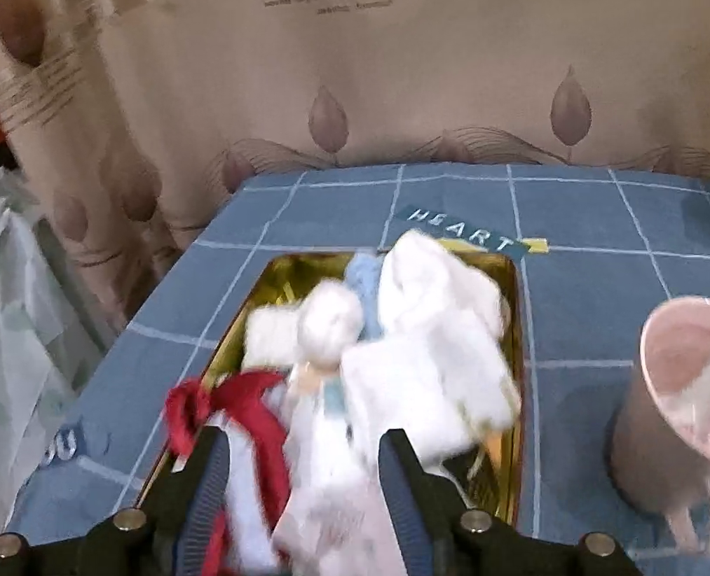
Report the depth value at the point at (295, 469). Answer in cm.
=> 18.3 centimeters.
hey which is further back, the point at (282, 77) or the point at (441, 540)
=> The point at (282, 77).
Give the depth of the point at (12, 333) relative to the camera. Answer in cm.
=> 50.6 centimeters.
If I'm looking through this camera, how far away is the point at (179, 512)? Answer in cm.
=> 7.2 centimeters.
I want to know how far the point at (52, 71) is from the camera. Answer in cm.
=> 41.6 centimeters.
